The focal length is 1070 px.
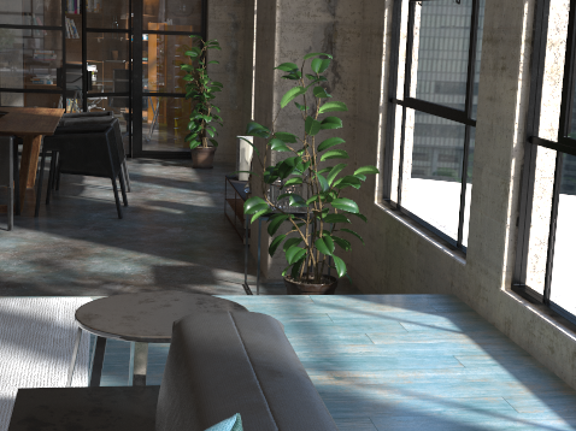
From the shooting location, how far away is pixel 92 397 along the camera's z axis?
7.77 ft

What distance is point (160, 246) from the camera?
8.19 metres

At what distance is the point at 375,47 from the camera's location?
21.9 ft

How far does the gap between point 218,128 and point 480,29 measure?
8.55m

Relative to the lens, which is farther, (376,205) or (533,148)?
(376,205)

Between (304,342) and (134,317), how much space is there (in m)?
1.58

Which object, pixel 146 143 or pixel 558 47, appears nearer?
pixel 558 47

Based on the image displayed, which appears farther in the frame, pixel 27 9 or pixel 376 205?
pixel 27 9

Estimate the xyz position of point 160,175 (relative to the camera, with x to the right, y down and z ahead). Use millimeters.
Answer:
(-1422, -448, 12056)

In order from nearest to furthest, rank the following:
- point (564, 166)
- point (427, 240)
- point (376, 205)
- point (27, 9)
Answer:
point (564, 166)
point (427, 240)
point (376, 205)
point (27, 9)

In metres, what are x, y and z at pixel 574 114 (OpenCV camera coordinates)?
(1.06, -0.37, 3.97)

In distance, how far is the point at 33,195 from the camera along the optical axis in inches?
406

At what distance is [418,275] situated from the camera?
5682 millimetres

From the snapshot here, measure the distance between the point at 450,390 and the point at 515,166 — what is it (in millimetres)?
1143

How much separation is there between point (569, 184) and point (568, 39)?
0.54m

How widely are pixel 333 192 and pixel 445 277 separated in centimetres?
123

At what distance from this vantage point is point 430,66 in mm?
5766

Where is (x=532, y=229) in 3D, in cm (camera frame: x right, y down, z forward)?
(100, 6, 434)

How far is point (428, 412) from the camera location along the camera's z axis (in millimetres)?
3469

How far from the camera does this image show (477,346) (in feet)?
13.9

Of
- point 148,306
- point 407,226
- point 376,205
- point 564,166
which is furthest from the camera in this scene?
point 376,205

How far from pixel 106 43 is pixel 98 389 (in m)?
10.9

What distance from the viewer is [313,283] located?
20.0ft
